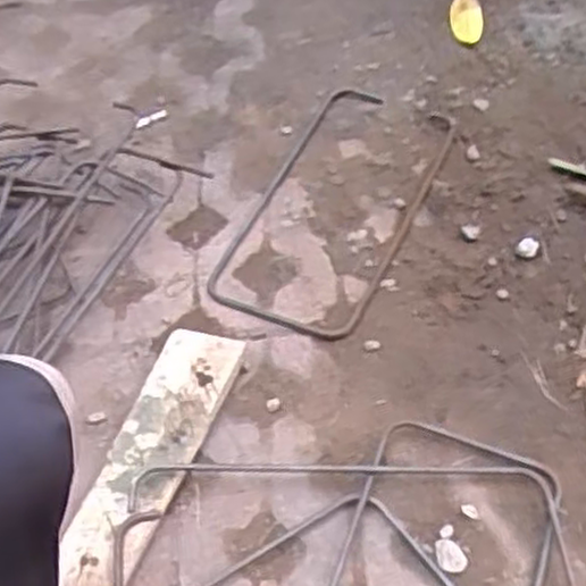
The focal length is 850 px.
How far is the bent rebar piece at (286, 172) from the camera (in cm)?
93.8
